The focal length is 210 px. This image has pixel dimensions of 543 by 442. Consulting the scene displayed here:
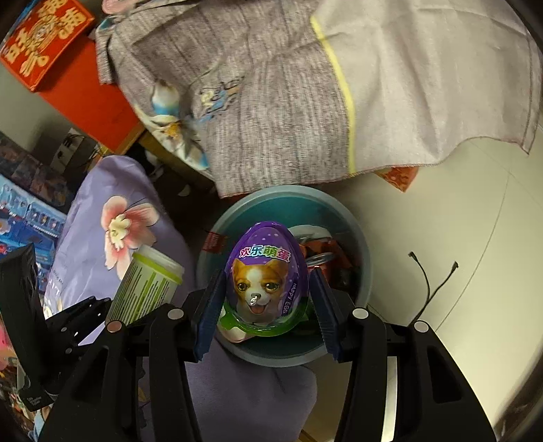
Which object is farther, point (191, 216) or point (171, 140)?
point (191, 216)

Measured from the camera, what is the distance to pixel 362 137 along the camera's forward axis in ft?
0.92

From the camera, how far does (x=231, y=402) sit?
156 mm

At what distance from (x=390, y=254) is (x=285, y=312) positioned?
0.59 metres

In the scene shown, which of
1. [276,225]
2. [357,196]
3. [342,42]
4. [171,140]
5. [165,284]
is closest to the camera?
[276,225]

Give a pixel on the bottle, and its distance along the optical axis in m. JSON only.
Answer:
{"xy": [146, 288], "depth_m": 0.147}

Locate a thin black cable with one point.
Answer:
(428, 285)

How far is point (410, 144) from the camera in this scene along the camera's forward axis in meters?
0.27

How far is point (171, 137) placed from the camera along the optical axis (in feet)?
1.42

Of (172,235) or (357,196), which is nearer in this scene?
(172,235)

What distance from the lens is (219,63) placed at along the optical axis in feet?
1.19

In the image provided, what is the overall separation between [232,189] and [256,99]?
0.486 feet

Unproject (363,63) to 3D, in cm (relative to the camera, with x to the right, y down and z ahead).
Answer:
(13.7, -23.3, 23.3)

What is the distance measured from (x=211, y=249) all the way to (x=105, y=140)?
0.50 m

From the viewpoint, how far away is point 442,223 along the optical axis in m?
0.53

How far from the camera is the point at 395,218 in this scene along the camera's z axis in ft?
2.01

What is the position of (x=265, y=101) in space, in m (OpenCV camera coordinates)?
(-0.009, -0.182, 0.291)

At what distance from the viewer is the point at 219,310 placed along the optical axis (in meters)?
0.10

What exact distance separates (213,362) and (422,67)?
456mm
